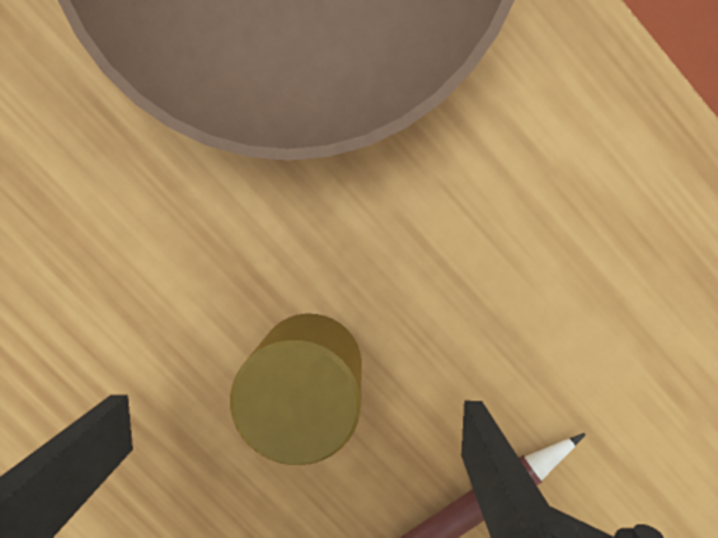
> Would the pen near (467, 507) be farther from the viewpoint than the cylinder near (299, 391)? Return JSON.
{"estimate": true}
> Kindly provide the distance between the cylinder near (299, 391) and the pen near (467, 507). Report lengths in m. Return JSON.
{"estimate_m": 0.083}
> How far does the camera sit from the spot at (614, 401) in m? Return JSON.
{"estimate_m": 0.160}
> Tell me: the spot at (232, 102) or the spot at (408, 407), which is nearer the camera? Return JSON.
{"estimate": "spot at (232, 102)"}
